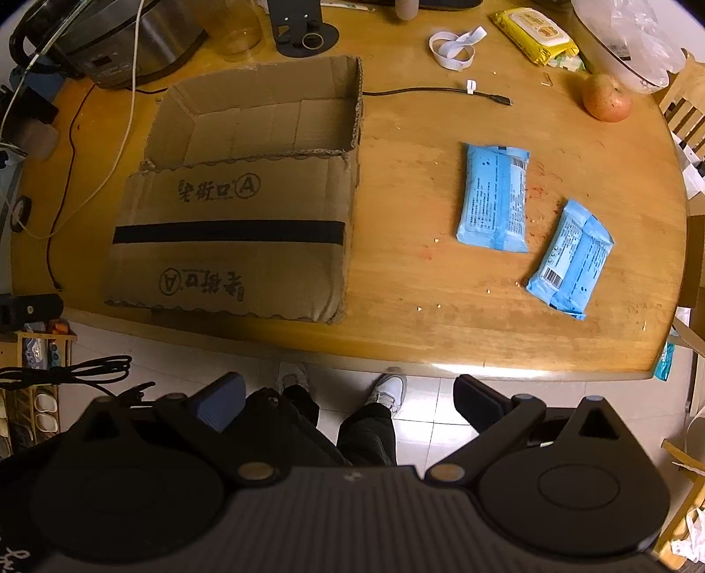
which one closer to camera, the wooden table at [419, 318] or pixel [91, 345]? the wooden table at [419, 318]
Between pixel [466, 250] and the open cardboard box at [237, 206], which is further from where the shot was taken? pixel [466, 250]
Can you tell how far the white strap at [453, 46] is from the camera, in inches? 12.7 in
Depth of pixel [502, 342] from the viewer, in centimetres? 30.1 cm
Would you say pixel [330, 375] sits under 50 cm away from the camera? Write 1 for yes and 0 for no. 0
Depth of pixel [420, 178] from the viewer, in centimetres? 32.7 cm
